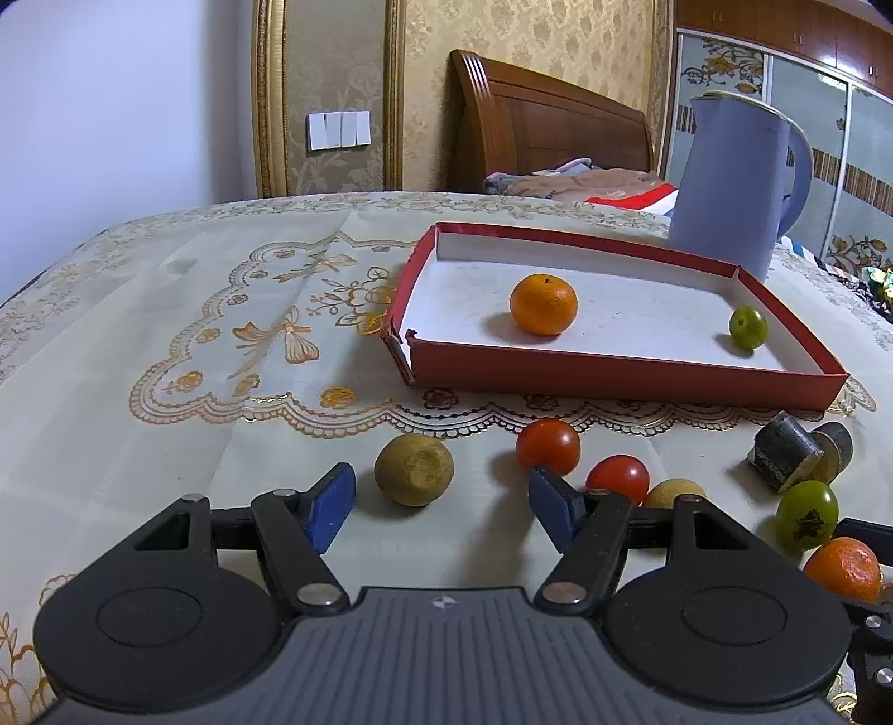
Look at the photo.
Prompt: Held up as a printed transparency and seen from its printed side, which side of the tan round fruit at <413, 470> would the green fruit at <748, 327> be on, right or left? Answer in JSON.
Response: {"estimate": "right"}

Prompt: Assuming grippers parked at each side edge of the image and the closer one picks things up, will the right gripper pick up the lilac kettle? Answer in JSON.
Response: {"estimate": "yes"}

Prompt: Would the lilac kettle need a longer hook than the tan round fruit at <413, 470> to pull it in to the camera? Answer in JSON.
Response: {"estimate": "yes"}

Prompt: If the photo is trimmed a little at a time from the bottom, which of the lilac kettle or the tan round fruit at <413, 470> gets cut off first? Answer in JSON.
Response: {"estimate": "the tan round fruit"}

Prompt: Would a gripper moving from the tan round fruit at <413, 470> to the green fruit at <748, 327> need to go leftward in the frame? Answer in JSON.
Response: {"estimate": "no"}

